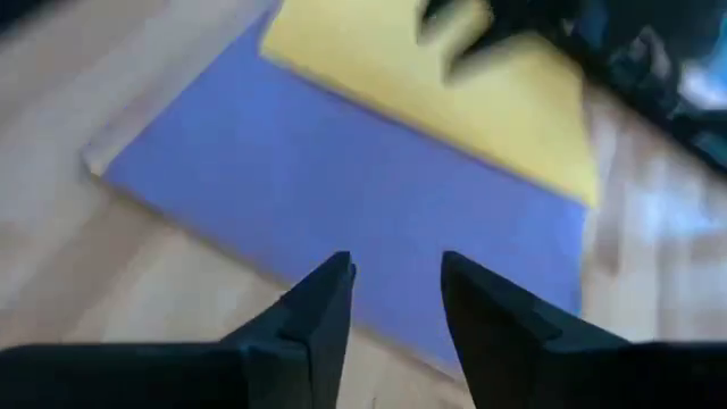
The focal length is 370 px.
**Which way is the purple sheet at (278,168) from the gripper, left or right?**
left

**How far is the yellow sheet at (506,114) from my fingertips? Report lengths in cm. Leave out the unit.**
26.2

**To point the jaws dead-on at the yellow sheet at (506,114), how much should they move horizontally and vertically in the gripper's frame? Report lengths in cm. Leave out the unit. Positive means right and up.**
11.2, 2.3

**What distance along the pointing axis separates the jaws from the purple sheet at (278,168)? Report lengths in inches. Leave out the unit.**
4.8

